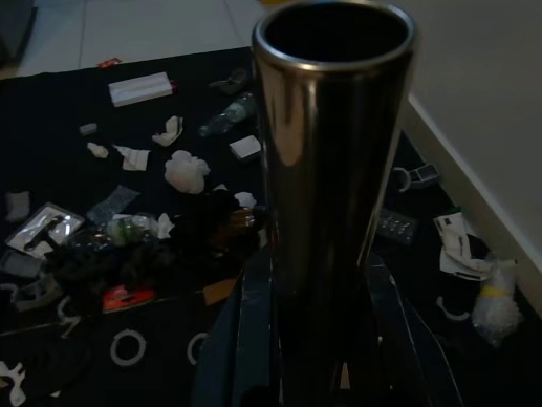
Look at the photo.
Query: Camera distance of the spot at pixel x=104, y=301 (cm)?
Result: 81.1 centimeters
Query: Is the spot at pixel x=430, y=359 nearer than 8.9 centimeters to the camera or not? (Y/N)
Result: Y
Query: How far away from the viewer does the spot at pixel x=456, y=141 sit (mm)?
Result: 934 millimeters
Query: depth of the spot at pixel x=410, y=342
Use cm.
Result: 6.8 centimeters
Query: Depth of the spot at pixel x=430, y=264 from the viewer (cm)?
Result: 84.4 centimeters
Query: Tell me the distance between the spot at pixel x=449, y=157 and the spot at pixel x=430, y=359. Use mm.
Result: 971 millimeters
